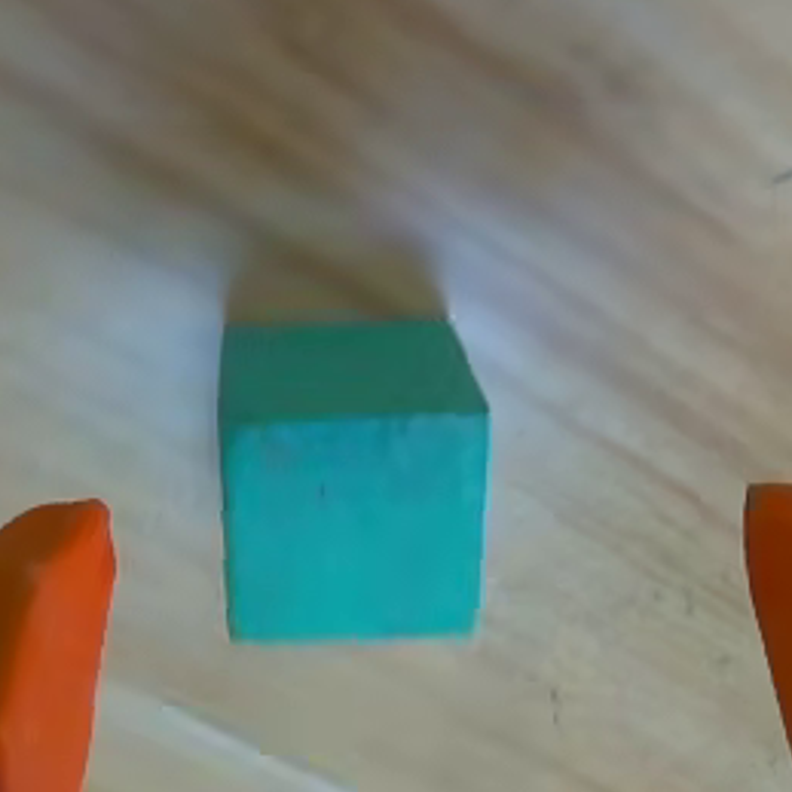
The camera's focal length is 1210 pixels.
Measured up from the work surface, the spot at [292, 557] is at 4.1 centimeters.
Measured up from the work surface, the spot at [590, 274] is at 0.0 centimeters.
